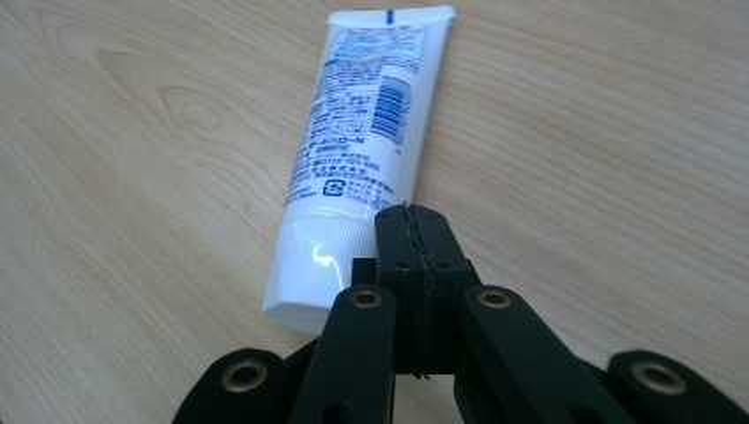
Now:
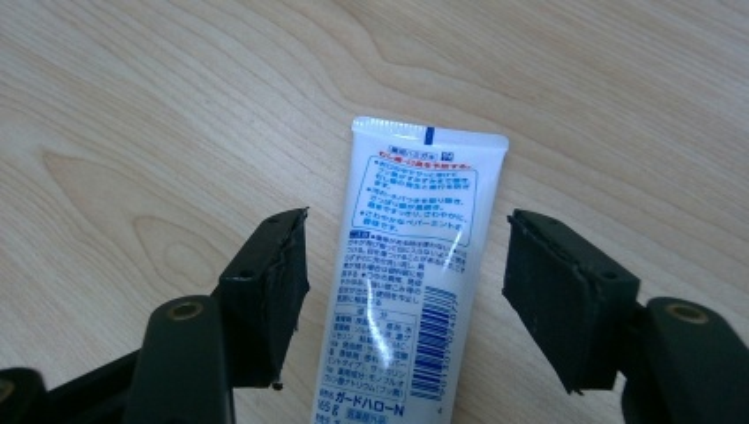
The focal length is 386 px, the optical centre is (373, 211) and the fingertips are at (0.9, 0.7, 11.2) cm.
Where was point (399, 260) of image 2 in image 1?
[361, 68]
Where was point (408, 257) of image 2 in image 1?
[369, 65]
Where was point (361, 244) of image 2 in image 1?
[332, 66]
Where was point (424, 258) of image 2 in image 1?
[382, 64]
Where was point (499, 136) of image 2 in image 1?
[446, 7]
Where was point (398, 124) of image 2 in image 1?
[365, 13]
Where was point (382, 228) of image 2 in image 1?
[349, 58]
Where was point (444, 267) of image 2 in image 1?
[398, 67]
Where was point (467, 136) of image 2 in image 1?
[420, 12]
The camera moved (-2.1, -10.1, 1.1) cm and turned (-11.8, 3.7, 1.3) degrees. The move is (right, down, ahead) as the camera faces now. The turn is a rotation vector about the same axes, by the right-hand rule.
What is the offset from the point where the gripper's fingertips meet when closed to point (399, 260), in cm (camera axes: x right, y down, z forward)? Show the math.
Same point in image 1: (361, 68)
Lens distortion: small
Corrected for the turn = (361, 68) rotated by (11.8, -3.7, -1.3) degrees = (329, -32)
Parallax in y = -32 − 260 = -292 px
Pixels from centre = -32 − 211 = -243 px
Depth = (focal length × move down − pixels from centre × move ahead) / parallax = (386 × (-10.1) − (-243) × 1.1) / (-292) = (-3898.6 − (-267.3)) / (-292) = -3631.3 / (-292) = 12.4 cm
Right of the camera = (x − centre x) × depth / focal length = (399 − 373) × 12.4 / 386 = 0.8 cm
Down from the camera = (y − centre y) × depth / focal length = (260 − 211) × 12.4 / 386 = 1.6 cm
From the fingertips = (right, down, depth) − fingertips = (0.8, 1.6, 12.4) − (0.9, 0.7, 11.2) = (-0.1, 0.9, 1.2) cm
Between the fingers? maybe
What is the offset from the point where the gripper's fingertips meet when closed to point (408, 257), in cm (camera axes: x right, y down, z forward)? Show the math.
Same point in image 1: (369, 65)
Lens distortion: small
Corrected for the turn = (369, 65) rotated by (11.8, -3.7, -1.3) degrees = (337, -35)
Parallax in y = -35 − 257 = -292 px
Pixels from centre = -35 − 211 = -246 px
Depth = (focal length × move down − pixels from centre × move ahead) / parallax = (386 × (-10.1) − (-246) × 1.1) / (-292) = (-3898.6 − (-270.6)) / (-292) = -3628 / (-292) = 12.4 cm
Right of the camera = (x − centre x) × depth / focal length = (408 − 373) × 12.4 / 386 = 1.1 cm
Down from the camera = (y − centre y) × depth / focal length = (257 − 211) × 12.4 / 386 = 1.5 cm
From the fingertips = (right, down, depth) − fingertips = (1.1, 1.5, 12.4) − (0.9, 0.7, 11.2) = (0.2, 0.8, 1.2) cm
Between the fingers? maybe
